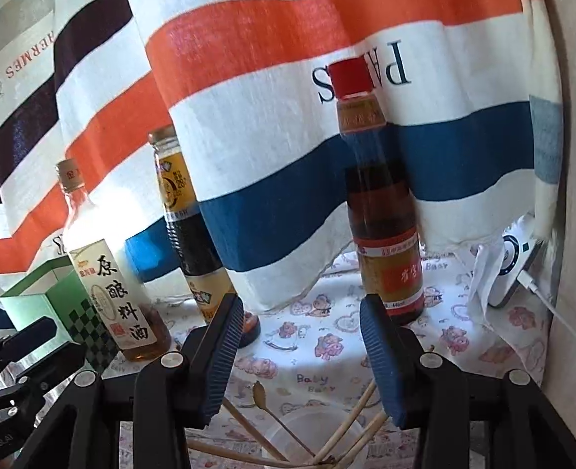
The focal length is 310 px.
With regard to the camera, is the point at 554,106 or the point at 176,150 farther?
the point at 176,150

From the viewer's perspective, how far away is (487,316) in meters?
0.25

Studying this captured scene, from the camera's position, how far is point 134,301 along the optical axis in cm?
31.6

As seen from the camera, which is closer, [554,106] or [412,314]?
[554,106]

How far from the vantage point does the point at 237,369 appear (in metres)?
0.30

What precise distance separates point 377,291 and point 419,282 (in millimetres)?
45

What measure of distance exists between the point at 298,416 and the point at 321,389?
1.49 inches

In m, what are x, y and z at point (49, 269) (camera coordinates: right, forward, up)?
(-0.428, 0.428, -0.068)

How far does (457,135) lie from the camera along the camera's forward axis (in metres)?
0.20

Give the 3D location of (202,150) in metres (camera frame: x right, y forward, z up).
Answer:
(-0.064, 0.214, 0.061)

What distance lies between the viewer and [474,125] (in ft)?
0.66

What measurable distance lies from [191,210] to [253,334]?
0.510 ft

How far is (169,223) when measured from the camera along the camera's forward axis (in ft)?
0.95

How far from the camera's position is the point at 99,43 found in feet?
0.78

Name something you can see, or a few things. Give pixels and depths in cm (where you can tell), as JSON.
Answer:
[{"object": "thin golden spoon", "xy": [274, 415]}, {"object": "red-capped bottle", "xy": [377, 204], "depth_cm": 26.0}, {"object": "cooking wine bottle", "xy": [117, 284], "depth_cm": 30.5}]

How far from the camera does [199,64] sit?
0.620 ft

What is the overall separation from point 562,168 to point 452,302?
0.18 meters

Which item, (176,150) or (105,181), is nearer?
(176,150)
